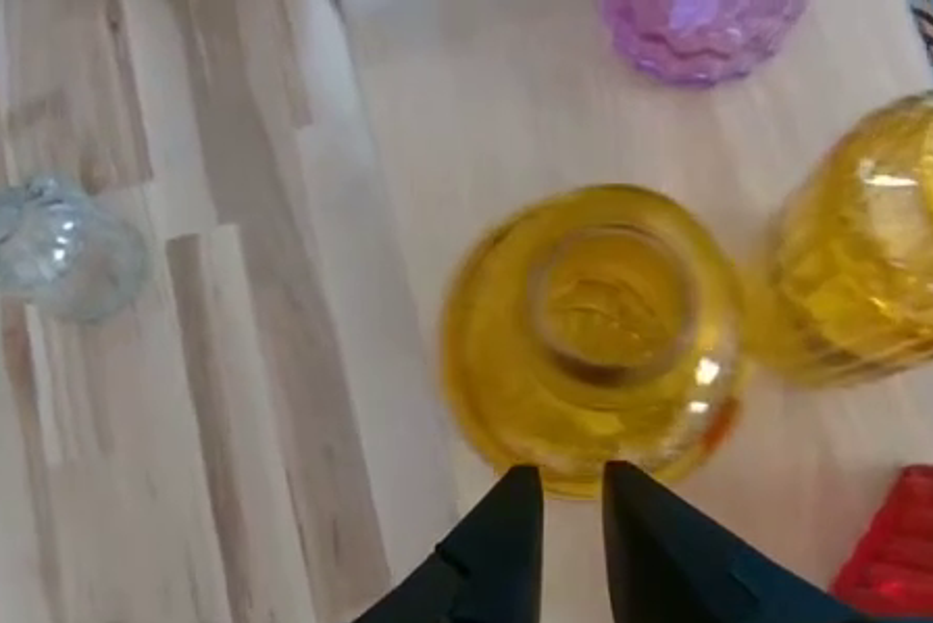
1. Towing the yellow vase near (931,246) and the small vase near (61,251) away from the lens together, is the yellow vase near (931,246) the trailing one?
yes
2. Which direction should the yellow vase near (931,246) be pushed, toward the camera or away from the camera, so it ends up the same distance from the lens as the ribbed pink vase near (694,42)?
away from the camera
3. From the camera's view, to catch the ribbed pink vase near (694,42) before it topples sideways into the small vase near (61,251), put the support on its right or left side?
left
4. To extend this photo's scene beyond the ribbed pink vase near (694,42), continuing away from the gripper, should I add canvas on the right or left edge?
right
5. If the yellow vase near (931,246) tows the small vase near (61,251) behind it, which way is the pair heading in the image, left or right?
right
